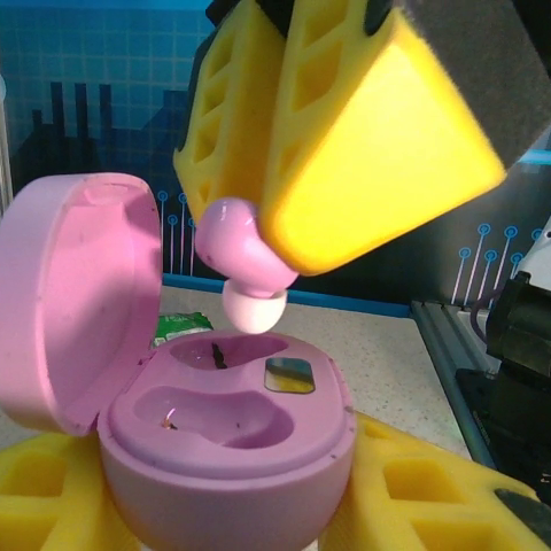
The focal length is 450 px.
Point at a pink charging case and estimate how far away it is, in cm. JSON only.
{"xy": [248, 471], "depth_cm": 5.2}
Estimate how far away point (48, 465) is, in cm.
6.7
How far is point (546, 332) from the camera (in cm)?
34.2
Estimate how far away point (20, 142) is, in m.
0.772
